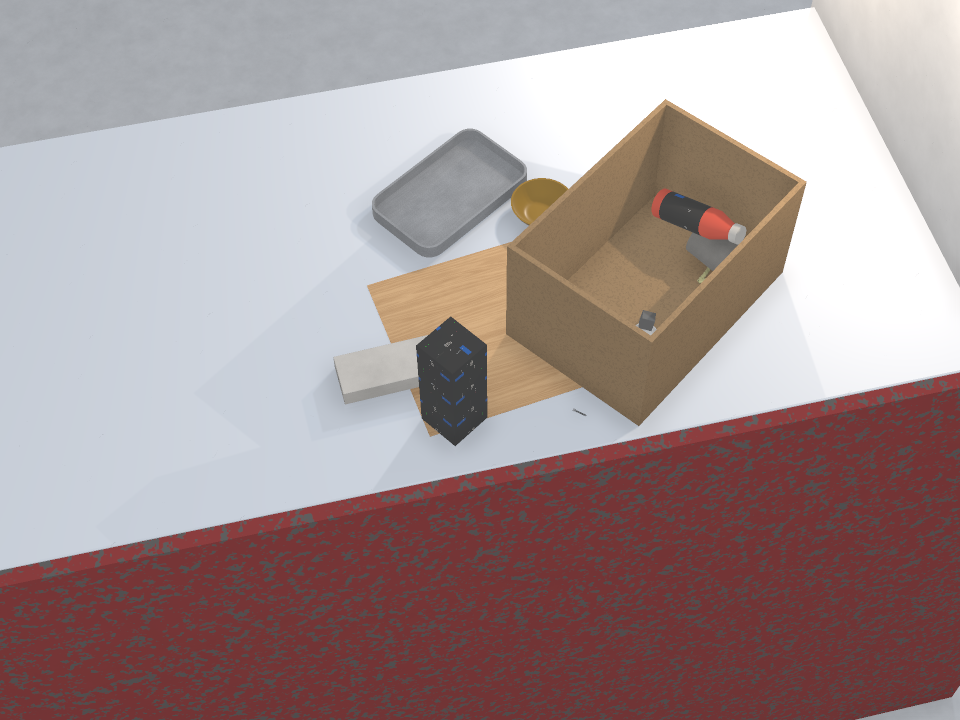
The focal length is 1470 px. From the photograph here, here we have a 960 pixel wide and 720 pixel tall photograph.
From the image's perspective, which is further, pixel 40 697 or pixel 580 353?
pixel 580 353

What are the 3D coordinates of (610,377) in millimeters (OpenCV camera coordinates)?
(192, 26, 2162)

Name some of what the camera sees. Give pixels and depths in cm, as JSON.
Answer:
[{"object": "bottle", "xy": [696, 217], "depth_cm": 228.3}]

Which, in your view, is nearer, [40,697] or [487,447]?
[40,697]

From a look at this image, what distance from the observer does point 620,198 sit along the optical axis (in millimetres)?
2335

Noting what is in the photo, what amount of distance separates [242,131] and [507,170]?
1.530 feet

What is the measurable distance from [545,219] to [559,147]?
1.316 ft

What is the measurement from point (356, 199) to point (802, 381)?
78.8 cm

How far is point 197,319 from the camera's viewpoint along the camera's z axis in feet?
7.607

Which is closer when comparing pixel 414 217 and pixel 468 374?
pixel 468 374

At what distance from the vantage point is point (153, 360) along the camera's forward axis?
2.276 m

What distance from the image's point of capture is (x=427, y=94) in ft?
8.487

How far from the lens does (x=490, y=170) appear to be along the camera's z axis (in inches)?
97.76

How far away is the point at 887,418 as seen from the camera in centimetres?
175.8

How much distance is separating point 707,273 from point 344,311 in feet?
1.907

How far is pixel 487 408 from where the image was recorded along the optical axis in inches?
87.44

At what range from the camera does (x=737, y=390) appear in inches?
88.03

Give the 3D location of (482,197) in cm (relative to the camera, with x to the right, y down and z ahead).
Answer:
(0.4, -27.0, 245.0)
